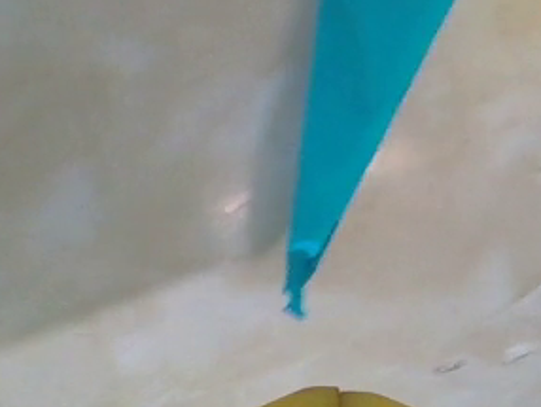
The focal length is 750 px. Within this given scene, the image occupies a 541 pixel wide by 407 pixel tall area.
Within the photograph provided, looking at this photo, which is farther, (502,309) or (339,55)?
(502,309)

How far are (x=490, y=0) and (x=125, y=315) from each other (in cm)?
7.4

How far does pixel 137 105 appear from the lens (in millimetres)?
101

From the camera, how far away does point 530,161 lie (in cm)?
13.2

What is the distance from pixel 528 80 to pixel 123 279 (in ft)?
0.243

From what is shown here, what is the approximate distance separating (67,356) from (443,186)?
0.066 m

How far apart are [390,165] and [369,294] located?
0.93 inches

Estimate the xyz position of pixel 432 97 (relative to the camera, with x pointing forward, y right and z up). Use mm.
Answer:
(118, 26, 17)

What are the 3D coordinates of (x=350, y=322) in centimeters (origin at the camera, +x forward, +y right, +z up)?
(13.0, 1.4, -2.0)

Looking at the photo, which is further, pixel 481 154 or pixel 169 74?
pixel 481 154

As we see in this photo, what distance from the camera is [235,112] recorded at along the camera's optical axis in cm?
10.6

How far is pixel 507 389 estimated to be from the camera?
0.153m

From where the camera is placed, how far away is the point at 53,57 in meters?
0.095

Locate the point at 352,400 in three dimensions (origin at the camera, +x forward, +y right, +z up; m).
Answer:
(0.088, 0.010, -0.023)

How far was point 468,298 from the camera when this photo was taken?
13.9cm

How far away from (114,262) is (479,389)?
0.082m

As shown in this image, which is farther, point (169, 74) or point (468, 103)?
point (468, 103)

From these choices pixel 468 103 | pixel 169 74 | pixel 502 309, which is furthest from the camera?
pixel 502 309

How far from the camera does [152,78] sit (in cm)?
10.0

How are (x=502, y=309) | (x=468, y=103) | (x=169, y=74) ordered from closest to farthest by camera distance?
(x=169, y=74) < (x=468, y=103) < (x=502, y=309)

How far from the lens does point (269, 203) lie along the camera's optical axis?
0.114 metres

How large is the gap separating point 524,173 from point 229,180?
56 millimetres

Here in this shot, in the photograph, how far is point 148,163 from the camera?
105 millimetres
